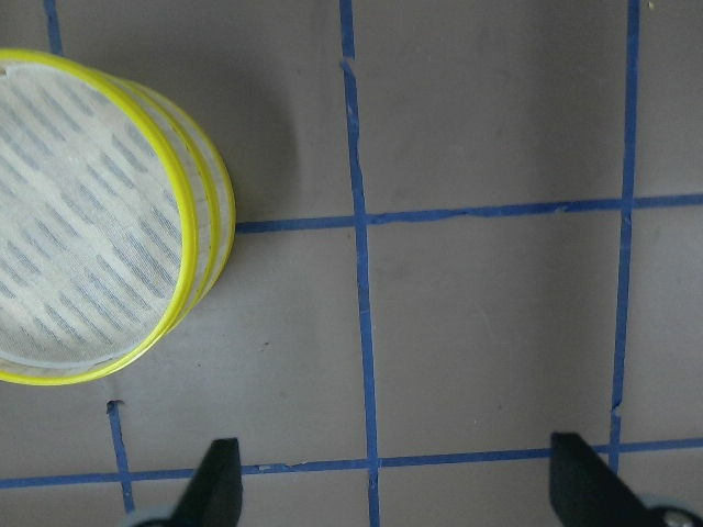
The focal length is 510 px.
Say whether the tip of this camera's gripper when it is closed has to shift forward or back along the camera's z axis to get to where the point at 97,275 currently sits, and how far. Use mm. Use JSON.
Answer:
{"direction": "forward", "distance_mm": 213}

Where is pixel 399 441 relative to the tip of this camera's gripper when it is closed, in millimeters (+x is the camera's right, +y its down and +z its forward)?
(32, 116, 337)

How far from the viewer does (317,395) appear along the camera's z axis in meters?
0.49

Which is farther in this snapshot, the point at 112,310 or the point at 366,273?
the point at 366,273

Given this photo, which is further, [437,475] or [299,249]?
[437,475]

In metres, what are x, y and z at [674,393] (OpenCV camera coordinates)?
(0.308, 0.125, 0.488)

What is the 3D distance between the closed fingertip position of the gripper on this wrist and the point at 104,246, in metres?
0.29

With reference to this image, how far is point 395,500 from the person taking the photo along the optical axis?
510 millimetres

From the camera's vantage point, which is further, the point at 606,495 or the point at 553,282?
the point at 553,282

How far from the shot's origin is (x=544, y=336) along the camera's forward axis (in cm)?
47.5

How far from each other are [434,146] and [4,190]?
330mm

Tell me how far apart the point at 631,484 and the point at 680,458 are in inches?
2.14

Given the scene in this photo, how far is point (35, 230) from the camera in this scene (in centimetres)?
36.6

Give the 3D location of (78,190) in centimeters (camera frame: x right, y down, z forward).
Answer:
(-19.4, -5.2, 36.0)

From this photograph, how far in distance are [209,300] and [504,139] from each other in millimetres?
298

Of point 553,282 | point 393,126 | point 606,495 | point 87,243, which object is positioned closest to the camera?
point 606,495

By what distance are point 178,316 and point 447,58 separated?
29.6 cm

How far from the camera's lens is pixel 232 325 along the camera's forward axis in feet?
1.55

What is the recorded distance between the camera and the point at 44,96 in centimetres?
34.7

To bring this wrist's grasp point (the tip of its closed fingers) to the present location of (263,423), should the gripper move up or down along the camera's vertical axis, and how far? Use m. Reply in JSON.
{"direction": "down", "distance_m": 0.097}

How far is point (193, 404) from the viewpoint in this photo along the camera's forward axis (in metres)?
0.49

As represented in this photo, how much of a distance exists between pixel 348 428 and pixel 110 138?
1.075ft

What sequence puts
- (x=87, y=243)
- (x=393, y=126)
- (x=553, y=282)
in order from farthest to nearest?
(x=553, y=282) > (x=393, y=126) > (x=87, y=243)

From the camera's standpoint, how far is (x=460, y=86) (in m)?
0.43

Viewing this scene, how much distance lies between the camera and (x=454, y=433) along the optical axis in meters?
0.49

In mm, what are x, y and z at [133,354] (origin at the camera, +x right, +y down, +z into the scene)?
(-149, 61, 346)

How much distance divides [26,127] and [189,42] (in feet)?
0.47
